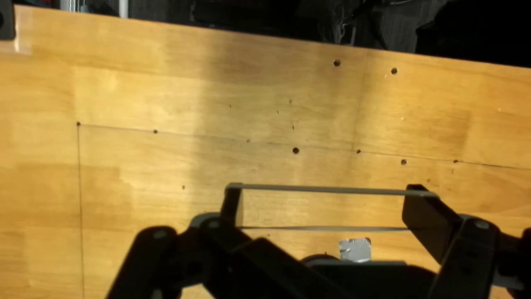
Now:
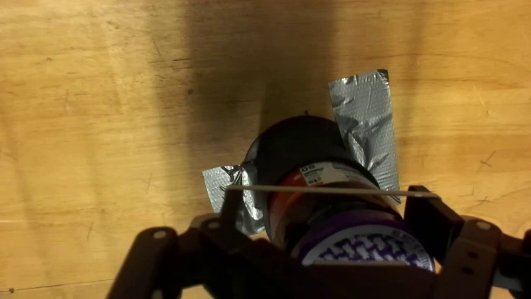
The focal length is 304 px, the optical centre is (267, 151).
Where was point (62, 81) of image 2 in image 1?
hidden
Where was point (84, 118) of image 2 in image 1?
hidden
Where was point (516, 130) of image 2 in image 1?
hidden
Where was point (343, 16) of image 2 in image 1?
[353, 209]
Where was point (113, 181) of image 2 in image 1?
hidden
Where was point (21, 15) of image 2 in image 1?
[202, 190]
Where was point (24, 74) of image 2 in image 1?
[194, 215]
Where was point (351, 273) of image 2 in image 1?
on the gripper
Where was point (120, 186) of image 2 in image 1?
hidden
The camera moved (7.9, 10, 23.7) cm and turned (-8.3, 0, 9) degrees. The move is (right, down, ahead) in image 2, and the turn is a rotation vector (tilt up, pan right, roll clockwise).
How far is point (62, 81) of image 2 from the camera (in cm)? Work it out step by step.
In image 1: hidden, so can't triangulate
Depth ≈ 22.4 cm
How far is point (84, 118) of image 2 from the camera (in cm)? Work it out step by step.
In image 1: hidden, so can't triangulate
Depth ≈ 23.3 cm
